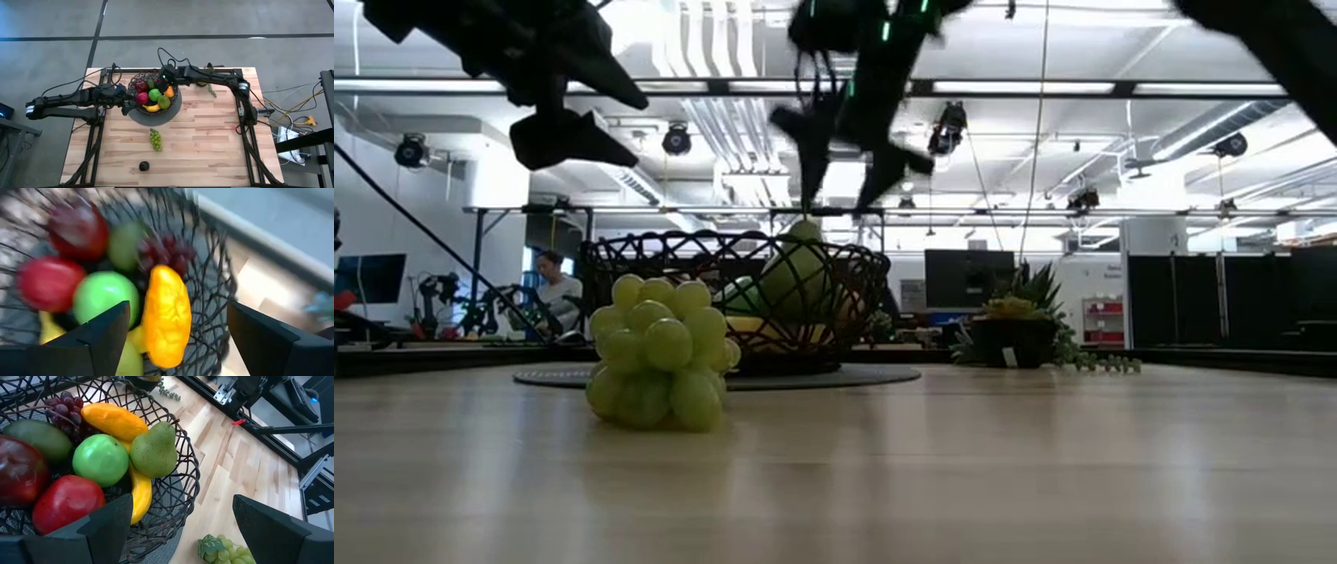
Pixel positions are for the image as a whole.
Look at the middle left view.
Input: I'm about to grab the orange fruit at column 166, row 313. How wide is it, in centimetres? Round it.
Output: 5
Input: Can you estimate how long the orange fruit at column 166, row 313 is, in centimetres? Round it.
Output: 11
